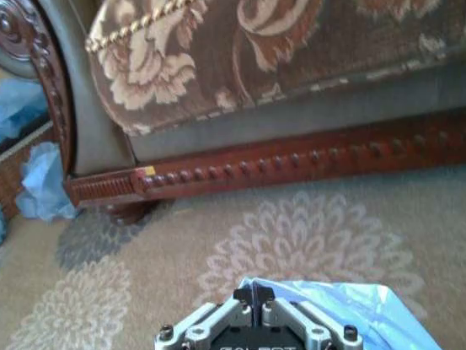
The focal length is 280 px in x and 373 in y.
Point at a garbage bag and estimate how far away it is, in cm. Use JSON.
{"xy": [43, 200], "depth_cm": 93.1}
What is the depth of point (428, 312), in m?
0.455
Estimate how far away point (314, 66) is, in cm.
42.9
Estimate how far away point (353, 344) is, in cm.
12.1
